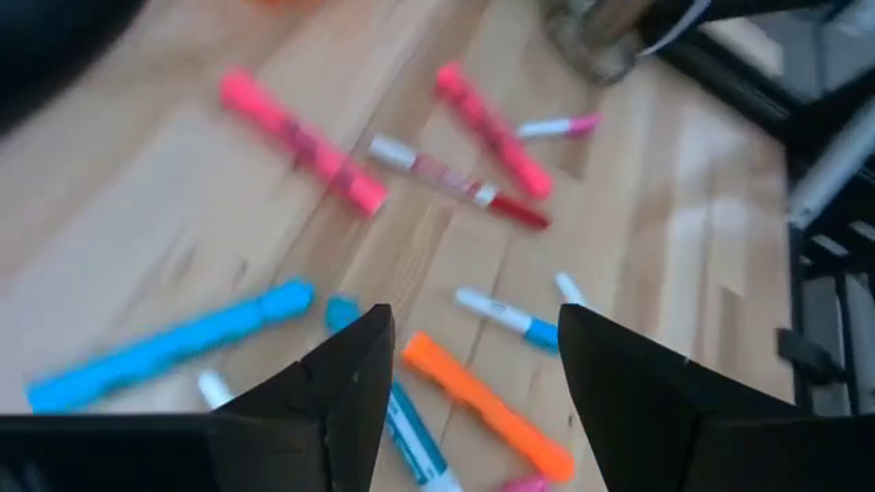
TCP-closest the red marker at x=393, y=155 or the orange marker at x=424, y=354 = orange marker
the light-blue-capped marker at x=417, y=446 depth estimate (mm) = 222
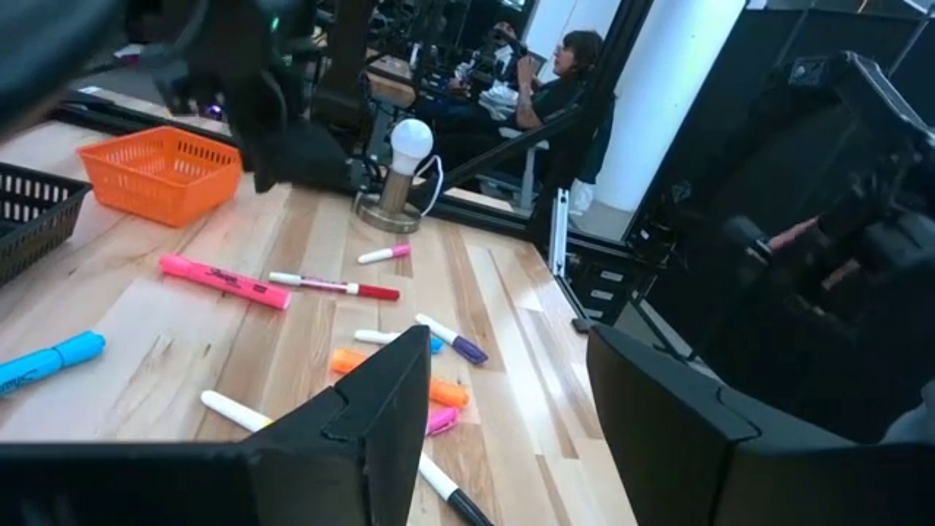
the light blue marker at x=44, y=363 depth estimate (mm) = 301
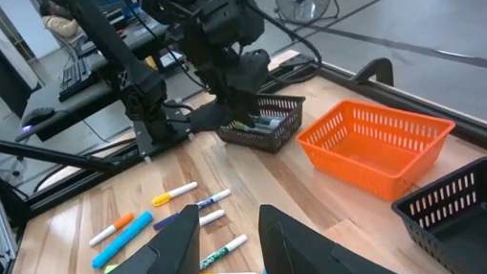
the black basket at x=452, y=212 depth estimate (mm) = 324
